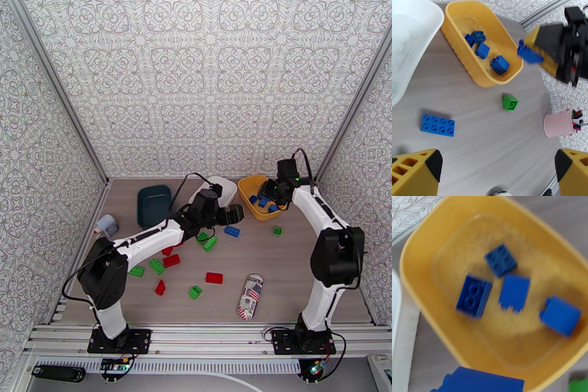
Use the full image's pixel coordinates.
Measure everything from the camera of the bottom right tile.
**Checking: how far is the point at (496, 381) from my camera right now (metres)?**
0.083 metres

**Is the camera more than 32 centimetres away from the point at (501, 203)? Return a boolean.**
False

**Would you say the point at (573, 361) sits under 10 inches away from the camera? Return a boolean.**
True

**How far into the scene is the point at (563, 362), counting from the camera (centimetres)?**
16.3 centimetres

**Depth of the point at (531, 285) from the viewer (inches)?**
9.3 inches

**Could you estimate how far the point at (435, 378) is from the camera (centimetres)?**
26.3 centimetres

